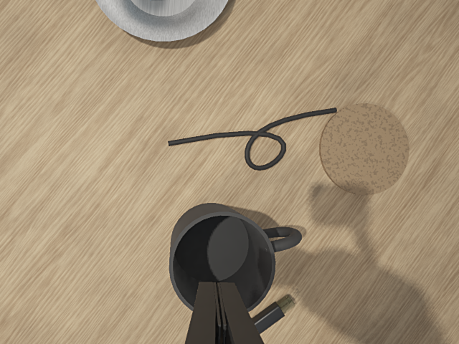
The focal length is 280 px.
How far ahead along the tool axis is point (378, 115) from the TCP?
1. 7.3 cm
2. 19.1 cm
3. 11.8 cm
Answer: 2. 19.1 cm
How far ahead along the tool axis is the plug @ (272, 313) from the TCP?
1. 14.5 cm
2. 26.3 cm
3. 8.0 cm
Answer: 1. 14.5 cm
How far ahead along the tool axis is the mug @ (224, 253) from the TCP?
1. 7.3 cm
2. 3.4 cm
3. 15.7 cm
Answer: 3. 15.7 cm
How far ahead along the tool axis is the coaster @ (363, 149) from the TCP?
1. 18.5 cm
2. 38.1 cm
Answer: 1. 18.5 cm
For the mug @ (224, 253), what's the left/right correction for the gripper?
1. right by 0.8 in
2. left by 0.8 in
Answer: 1. right by 0.8 in
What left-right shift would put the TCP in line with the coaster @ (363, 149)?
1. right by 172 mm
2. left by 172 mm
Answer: 1. right by 172 mm
